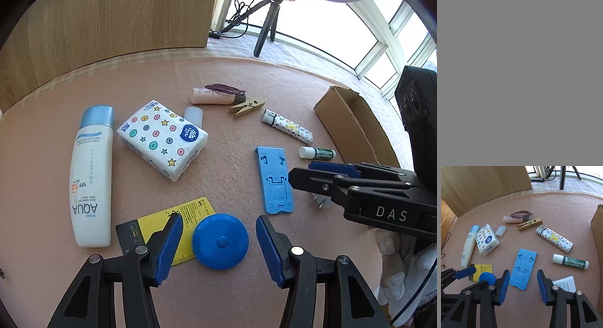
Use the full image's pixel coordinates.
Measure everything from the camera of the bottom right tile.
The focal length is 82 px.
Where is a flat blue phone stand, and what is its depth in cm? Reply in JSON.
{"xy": [522, 268], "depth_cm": 15.6}
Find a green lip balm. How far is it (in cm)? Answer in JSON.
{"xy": [570, 262], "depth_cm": 12.3}
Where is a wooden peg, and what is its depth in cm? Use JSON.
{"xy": [529, 224], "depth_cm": 17.9}
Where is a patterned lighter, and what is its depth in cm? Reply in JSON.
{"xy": [554, 239], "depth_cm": 15.0}
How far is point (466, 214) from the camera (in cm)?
37.7
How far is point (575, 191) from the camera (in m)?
0.189
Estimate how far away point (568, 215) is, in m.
0.168
